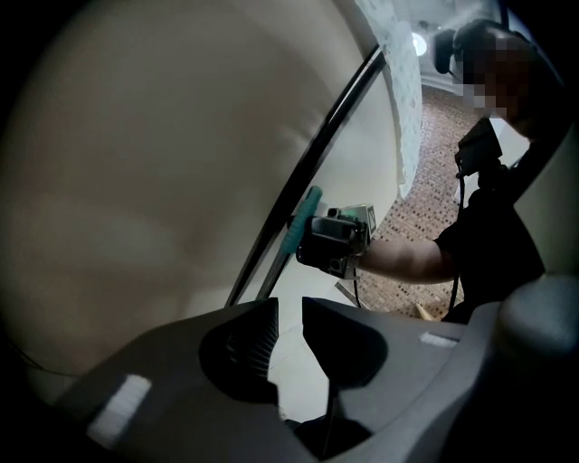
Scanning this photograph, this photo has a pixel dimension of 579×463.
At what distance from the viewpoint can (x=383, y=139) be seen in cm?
32.6

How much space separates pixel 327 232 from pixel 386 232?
229.2 cm

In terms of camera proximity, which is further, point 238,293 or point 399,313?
point 399,313

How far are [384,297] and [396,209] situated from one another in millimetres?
1437

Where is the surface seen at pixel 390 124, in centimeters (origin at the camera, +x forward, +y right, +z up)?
(30.4, 31.4, 33.4)

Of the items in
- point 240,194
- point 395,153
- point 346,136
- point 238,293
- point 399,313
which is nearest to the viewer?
point 240,194

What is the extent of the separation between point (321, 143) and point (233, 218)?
20.3 centimetres

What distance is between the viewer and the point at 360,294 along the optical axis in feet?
6.551

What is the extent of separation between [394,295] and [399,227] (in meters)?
1.066

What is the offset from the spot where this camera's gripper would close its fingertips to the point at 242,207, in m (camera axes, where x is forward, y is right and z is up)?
(0.096, -0.082, 0.089)

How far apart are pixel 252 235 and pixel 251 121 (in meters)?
0.181

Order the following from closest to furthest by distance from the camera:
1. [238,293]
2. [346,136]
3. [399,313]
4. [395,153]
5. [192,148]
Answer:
[192,148], [346,136], [238,293], [395,153], [399,313]

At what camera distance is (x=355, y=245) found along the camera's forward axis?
229 mm

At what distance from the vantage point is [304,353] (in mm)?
896

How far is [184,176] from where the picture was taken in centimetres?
13.4

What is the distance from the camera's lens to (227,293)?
0.282m

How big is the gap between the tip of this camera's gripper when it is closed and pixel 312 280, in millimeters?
515

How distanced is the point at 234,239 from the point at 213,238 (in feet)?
0.122

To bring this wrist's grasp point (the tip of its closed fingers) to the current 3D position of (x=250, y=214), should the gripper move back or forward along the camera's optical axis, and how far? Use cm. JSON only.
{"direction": "forward", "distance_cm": 11.0}

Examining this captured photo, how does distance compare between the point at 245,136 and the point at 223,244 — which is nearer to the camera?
the point at 245,136

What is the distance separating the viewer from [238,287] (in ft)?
0.963

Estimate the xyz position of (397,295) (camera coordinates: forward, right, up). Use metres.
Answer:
(1.658, 1.649, -0.999)

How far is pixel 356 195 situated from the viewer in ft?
1.329

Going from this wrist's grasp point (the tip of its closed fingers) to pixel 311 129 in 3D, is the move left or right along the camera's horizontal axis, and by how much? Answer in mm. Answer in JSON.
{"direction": "right", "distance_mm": 29}

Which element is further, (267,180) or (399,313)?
(399,313)

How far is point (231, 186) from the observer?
17.8 centimetres

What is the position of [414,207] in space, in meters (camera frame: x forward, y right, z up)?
(1.710, 1.983, 0.366)
